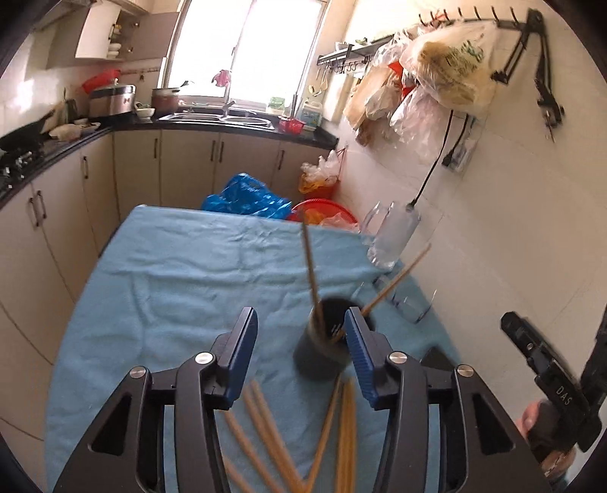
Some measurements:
Input: Estimate, in the real 3D scene, the distance from pixel <234, 91> to pixel <305, 130>.
(A) 68.0cm
(B) 136.7cm
(C) 33.9cm
(D) 274.8cm
Output: A
Input: Between pixel <247, 128> and pixel <436, 101>, how far is it?
(A) 64.5cm
(B) 102.2cm
(C) 40.7cm
(D) 162.1cm
Output: B
Input: quick q: pixel <305, 130> under 300cm from the cam?
(A) No
(B) Yes
Output: B
Input: what is the distance from camera to pixel <247, 128> minus the distance to pixel <436, 101>
(A) 338.5cm
(B) 115.1cm
(C) 67.1cm
(D) 197.3cm
Output: C
Input: Say how far pixel <293, 188> is from pixel <336, 237>.
(A) 355.6cm
(B) 50.7cm
(C) 97.1cm
(D) 185.8cm
Output: C
Input: Along the viewing direction, how far away is pixel <234, 91>?
(A) 35.4cm
(B) 302.1cm
(C) 72.3cm
(D) 147.8cm
Output: D
Input: Which of the two, pixel <293, 188> or pixel <460, 105>, is further from the camera?
(A) pixel <460, 105>
(B) pixel <293, 188>
Output: B
Input: Estimate how far from the lens pixel <336, 237> is.
(A) 60.4cm
(B) 98.4cm
Output: A
